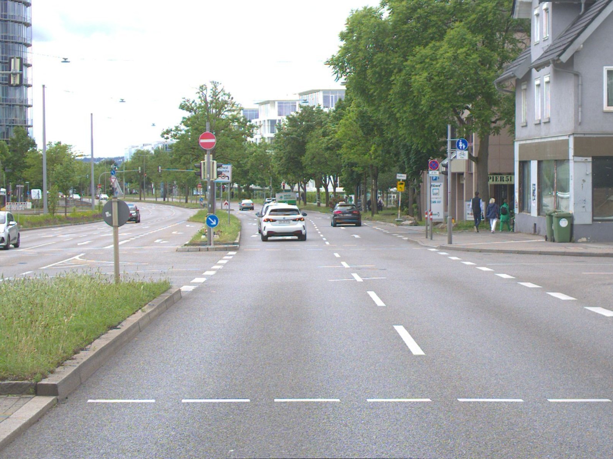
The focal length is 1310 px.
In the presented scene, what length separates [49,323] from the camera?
13234 millimetres

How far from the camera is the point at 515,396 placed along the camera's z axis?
1041 centimetres

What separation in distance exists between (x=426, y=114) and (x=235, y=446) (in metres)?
53.1

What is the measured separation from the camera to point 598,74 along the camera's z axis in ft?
143

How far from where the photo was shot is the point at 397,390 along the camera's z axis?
1079cm

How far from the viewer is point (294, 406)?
9932 mm

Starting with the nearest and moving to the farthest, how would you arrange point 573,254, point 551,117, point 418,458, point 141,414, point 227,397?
point 418,458
point 141,414
point 227,397
point 573,254
point 551,117

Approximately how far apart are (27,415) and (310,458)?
7.68ft

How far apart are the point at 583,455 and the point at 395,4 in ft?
191

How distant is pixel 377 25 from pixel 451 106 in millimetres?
5119

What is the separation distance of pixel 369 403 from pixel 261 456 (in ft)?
7.59

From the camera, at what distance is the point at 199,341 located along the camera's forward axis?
14.2 m

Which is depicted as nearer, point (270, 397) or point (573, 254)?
point (270, 397)

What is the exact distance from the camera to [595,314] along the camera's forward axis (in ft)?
60.0

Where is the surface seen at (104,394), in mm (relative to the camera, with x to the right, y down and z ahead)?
(-1600, 1301, 10438)

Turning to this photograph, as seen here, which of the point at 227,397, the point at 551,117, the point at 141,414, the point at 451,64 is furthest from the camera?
the point at 451,64

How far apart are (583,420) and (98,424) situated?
3.43 meters

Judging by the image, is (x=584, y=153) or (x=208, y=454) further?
(x=584, y=153)

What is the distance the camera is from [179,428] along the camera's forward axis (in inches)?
349

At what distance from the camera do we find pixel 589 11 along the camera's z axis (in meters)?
46.8

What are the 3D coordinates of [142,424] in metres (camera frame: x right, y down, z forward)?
(-1.13, 1.34, 9.07)

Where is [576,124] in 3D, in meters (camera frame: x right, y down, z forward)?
(9.29, -3.57, 45.03)

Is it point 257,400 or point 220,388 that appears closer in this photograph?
point 257,400
